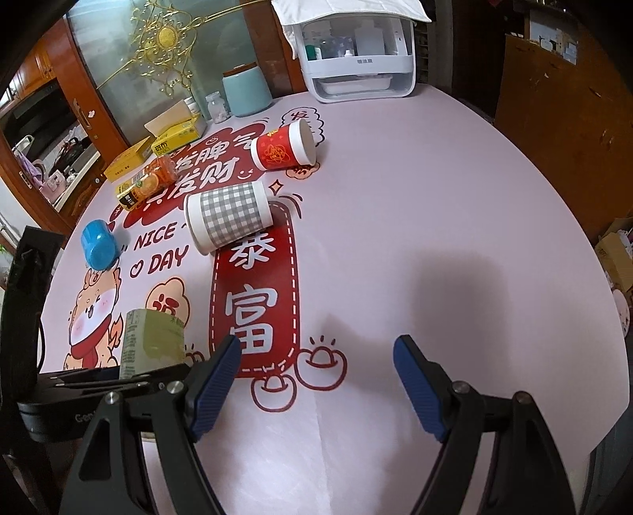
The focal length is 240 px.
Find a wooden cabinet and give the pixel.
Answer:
(553,130)

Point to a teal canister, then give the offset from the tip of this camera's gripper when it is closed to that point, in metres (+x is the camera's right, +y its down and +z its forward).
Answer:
[245, 92], offset (-0.172, -0.465, 0.309)

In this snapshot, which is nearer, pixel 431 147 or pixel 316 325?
pixel 316 325

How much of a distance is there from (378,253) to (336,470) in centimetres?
19.6

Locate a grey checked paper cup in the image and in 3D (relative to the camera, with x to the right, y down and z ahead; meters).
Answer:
[228, 218], at (-0.087, -0.054, 0.224)

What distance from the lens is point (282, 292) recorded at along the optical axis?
0.225 m

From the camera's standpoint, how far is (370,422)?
15.5cm

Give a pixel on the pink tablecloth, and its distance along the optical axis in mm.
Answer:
[434, 238], 229 mm

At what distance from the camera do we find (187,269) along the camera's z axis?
0.261 m

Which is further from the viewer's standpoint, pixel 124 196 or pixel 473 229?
pixel 124 196

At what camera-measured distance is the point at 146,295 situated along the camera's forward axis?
253mm

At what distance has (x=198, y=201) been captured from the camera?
0.709ft

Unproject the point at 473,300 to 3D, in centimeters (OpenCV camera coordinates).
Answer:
(14.3, 2.6, 18.8)

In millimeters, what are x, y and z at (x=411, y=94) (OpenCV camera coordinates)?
(234, -442, 447)

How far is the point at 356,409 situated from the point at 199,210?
0.743 ft

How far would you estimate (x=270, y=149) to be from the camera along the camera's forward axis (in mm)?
287

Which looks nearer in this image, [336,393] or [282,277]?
[336,393]

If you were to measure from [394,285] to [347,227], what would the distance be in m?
0.082

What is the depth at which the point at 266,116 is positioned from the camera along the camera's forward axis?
468mm

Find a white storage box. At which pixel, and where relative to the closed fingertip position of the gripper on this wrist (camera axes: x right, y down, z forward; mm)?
(360, 75), offset (91, -459, 257)

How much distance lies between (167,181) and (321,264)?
0.347m

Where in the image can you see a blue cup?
[97, 245]

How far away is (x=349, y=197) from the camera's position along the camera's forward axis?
27.6 cm
